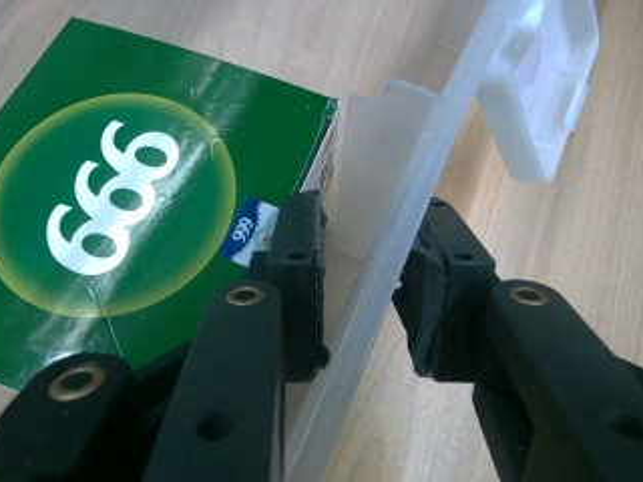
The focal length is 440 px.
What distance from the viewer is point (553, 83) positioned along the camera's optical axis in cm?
14.2

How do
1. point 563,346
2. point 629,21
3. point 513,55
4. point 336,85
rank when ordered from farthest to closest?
1. point 629,21
2. point 336,85
3. point 513,55
4. point 563,346

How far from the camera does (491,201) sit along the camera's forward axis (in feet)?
0.62

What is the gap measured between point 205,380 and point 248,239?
0.04 metres

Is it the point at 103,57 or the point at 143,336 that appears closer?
the point at 143,336

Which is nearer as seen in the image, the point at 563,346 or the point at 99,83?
the point at 563,346

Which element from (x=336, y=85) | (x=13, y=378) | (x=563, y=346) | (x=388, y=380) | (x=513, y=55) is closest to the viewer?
(x=563, y=346)

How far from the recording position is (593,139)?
0.20m

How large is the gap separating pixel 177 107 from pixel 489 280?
0.263ft

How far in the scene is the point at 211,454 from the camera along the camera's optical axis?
0.152 ft

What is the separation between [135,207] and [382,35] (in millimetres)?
175

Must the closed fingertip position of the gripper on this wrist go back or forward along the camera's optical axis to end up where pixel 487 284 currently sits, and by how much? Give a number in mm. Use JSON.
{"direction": "back", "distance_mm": 35}

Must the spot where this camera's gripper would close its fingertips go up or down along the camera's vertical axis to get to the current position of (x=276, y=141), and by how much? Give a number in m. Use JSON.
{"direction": "up", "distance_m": 0.030}

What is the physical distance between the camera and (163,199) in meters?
0.10

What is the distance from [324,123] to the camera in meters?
0.11

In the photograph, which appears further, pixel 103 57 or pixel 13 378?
pixel 103 57

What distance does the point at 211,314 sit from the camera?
68 mm

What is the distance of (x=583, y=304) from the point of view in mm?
173

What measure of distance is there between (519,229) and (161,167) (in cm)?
14.8

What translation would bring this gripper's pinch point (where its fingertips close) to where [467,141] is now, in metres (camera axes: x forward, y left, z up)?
(0.088, -0.054, 0.053)

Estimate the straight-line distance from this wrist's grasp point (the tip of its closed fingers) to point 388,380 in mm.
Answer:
67

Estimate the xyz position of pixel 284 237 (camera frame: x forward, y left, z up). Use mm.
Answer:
(80, 7, 1)

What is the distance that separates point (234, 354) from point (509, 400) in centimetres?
4.5

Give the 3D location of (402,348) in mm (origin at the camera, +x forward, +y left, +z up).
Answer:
(165, -31, -41)

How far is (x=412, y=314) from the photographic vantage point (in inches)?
3.50

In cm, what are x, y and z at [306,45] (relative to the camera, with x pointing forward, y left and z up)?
(21.7, 0.7, 9.8)

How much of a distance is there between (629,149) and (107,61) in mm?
220
